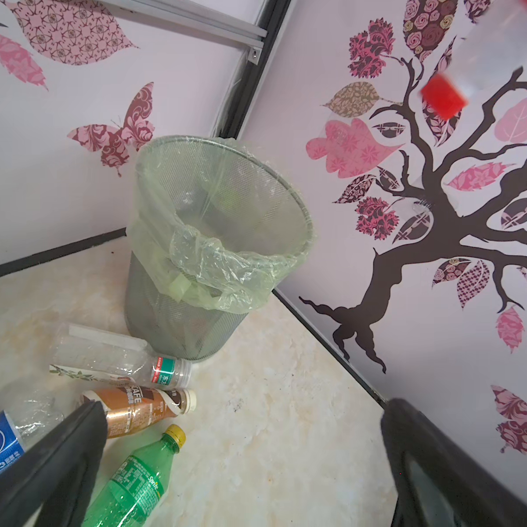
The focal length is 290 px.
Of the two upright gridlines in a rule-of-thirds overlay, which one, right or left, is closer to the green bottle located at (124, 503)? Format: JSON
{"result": "left"}
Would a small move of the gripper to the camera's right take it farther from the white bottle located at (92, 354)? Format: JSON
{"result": "yes"}
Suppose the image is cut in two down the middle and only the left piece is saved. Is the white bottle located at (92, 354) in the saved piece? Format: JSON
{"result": "yes"}
